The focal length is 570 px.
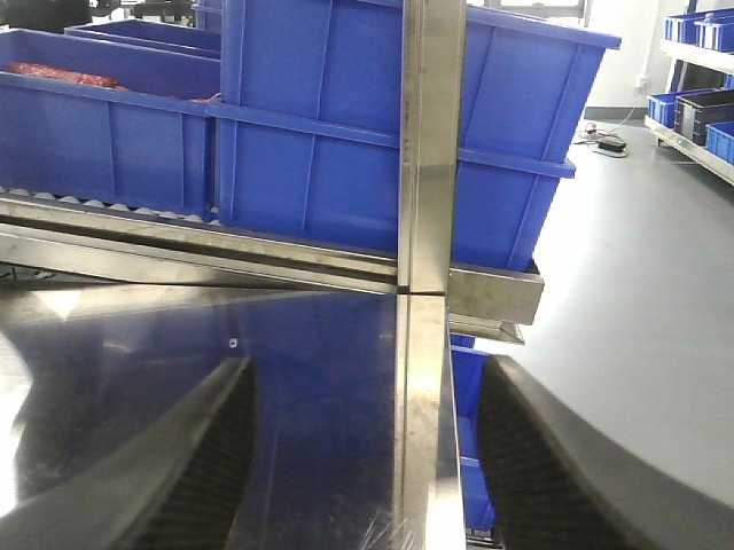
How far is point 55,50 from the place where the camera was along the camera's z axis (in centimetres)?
106.4

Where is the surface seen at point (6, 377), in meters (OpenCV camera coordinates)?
(-0.348, 0.116, 0.552)

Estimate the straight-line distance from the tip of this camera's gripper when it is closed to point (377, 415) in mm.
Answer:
405

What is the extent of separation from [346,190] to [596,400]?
1380mm

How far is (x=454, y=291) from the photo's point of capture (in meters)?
0.770

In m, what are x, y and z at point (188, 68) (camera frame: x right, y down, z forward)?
(-0.335, -0.358, 1.074)

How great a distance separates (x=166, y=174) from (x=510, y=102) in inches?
19.03

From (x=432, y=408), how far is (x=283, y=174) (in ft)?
1.271

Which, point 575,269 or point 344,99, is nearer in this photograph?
point 344,99

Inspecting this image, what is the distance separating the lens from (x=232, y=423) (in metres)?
0.100

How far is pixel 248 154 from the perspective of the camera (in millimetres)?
752

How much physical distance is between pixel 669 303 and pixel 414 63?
2.142 metres

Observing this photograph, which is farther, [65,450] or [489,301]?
[489,301]

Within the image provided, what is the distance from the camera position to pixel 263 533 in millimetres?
399

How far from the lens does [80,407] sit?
51.4 cm

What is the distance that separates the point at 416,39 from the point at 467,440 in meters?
0.837

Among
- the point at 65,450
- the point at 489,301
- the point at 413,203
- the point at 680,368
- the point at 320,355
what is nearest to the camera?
the point at 65,450

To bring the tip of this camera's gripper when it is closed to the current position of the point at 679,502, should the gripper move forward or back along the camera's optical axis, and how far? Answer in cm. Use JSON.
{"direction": "back", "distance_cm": 5.2}

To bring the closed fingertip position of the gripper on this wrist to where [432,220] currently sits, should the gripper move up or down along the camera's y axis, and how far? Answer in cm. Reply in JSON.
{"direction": "up", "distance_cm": 7.4}

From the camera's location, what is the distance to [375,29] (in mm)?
671

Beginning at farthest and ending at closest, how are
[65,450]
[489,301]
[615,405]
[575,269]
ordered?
[575,269], [615,405], [489,301], [65,450]

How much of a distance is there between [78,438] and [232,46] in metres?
0.468

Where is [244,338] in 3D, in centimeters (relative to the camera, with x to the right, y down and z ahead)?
(-13.2, 8.9, 61.8)

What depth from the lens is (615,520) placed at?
2.53 inches

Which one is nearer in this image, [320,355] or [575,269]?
[320,355]

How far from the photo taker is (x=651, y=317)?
87.68 inches

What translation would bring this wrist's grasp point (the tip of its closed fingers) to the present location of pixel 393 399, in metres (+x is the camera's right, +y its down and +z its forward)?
(0.026, 0.102, 0.408)
